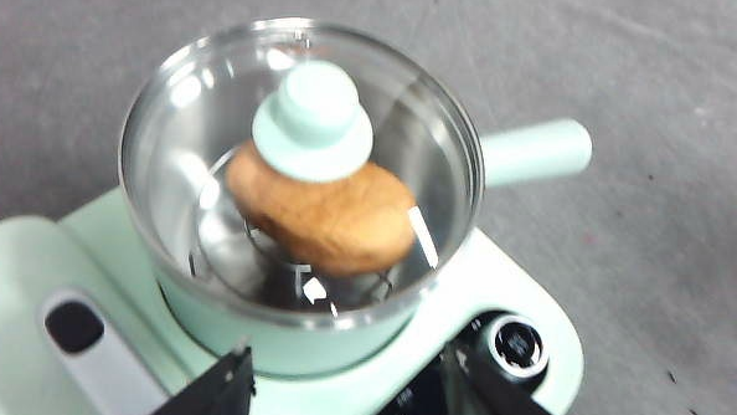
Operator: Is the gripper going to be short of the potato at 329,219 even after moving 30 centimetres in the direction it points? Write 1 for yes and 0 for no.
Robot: 0
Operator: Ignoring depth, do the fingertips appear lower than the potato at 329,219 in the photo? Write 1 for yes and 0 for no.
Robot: 1
